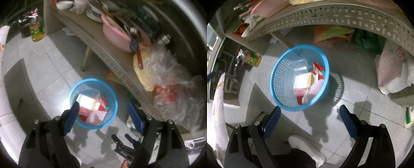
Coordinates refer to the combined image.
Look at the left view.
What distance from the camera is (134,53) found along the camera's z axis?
14.31 inches

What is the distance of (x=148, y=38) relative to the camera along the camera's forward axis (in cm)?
34.2

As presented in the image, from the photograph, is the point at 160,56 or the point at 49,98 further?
the point at 49,98

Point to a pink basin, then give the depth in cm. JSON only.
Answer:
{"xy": [114, 37], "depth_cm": 27.8}

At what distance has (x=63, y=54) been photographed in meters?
0.607

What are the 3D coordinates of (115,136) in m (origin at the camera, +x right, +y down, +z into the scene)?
(0.039, 0.183, 0.218)

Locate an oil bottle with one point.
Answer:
[37, 31]

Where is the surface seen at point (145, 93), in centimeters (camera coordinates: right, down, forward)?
(18.1, 5.0, 30.4)

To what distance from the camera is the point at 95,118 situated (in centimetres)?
41.8

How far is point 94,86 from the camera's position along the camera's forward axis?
18.04 inches

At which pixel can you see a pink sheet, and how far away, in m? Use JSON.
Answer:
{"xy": [95, 116], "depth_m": 0.423}

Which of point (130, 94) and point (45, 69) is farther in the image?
point (130, 94)

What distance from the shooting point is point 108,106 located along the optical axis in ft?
1.454

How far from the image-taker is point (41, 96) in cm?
43.4

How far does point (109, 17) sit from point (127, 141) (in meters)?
0.876

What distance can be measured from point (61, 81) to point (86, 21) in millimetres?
441

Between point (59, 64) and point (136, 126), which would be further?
point (59, 64)

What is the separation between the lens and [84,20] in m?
0.333

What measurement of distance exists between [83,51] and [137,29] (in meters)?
0.515

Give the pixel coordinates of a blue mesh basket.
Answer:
(93, 79)

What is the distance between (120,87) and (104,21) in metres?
0.523
